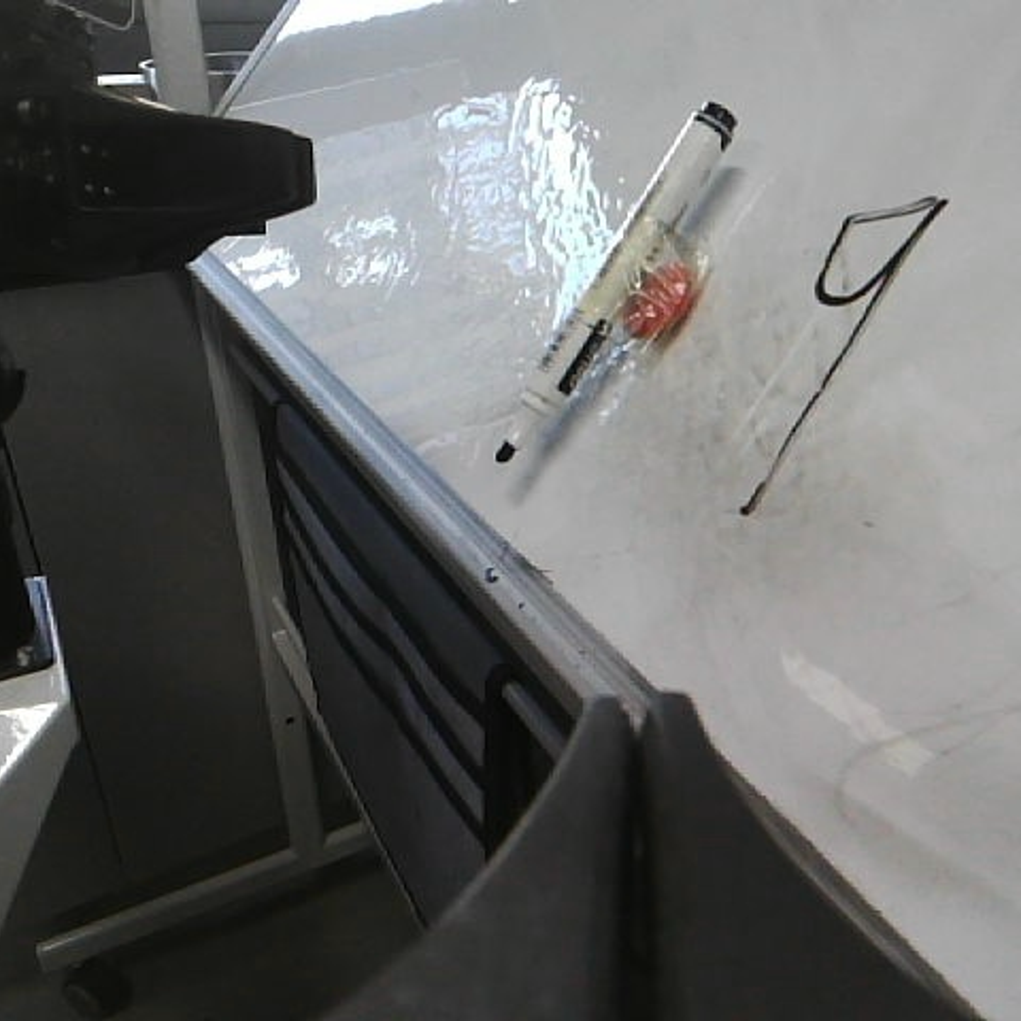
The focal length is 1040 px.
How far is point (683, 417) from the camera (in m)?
0.328
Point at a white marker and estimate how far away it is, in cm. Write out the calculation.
Pixel: (683, 171)
Opposite edges: (506, 460), (724, 107)
Size in pixels = sqrt((724 - 506)^2 + (460 - 107)^2) = 415 px
Real size: about 14.3 cm
Depth = focal length * real size / size in pixels = 1040 * 14.3 / 415 = 35.8 cm
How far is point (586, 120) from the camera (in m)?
0.449
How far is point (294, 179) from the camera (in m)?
0.325
